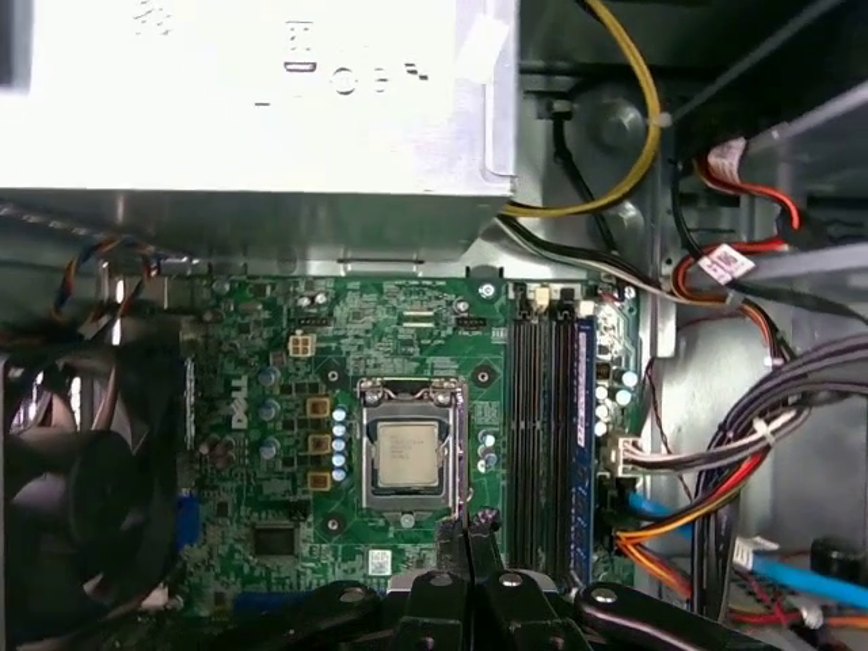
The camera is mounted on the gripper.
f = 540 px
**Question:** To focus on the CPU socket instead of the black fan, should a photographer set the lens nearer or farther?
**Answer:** Farther.

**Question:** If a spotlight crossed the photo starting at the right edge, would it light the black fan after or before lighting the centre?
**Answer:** After.

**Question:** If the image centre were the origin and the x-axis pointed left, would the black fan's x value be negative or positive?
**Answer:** Positive.

